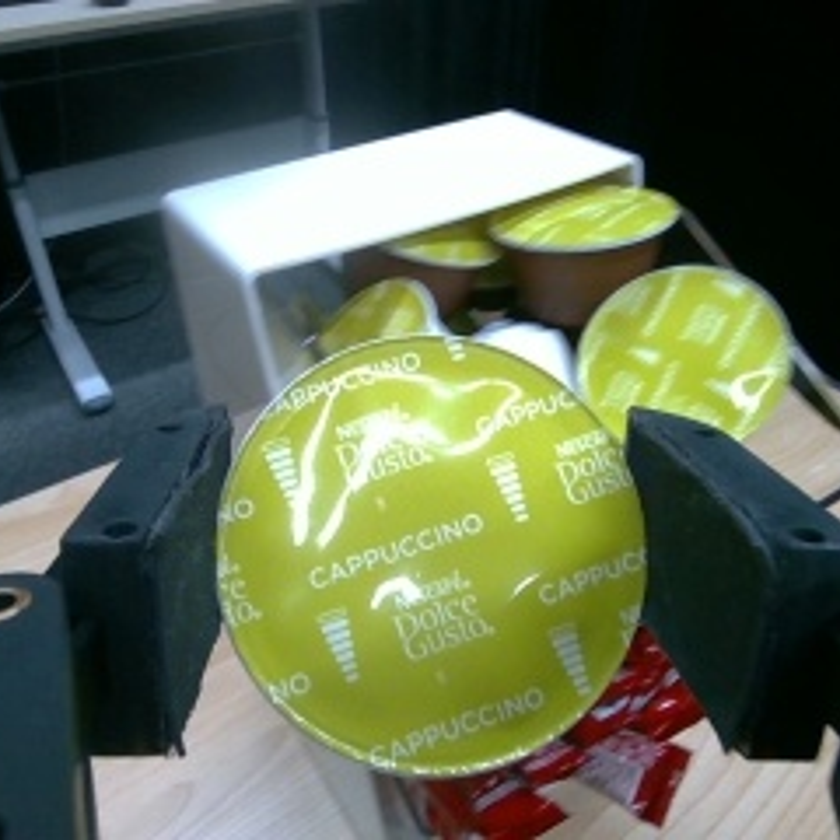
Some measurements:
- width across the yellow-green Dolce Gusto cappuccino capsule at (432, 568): 49 millimetres
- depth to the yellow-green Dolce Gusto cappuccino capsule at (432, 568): 83 millimetres
